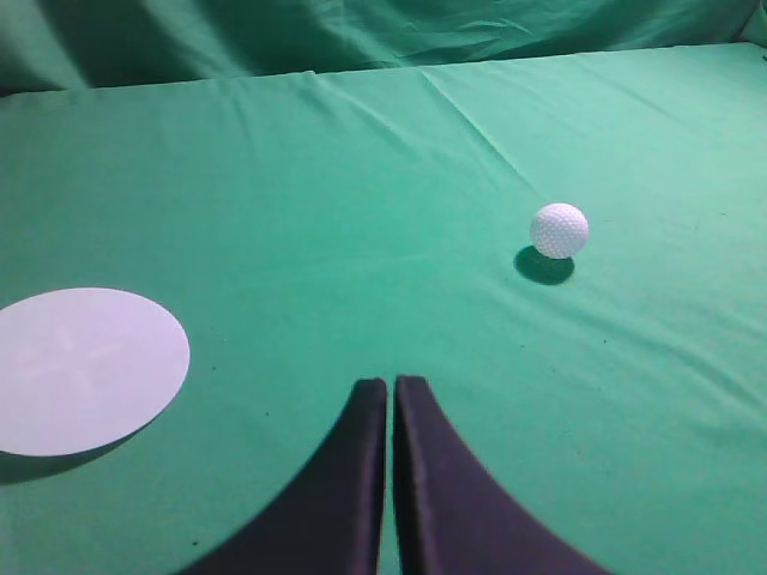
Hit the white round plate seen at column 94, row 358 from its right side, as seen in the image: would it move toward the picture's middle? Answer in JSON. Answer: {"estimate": "no"}
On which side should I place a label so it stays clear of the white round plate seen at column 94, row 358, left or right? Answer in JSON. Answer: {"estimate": "right"}
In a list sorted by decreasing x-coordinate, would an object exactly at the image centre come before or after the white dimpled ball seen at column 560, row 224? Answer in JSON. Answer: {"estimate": "after"}
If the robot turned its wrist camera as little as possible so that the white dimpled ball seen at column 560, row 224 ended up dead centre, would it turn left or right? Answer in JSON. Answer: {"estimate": "right"}
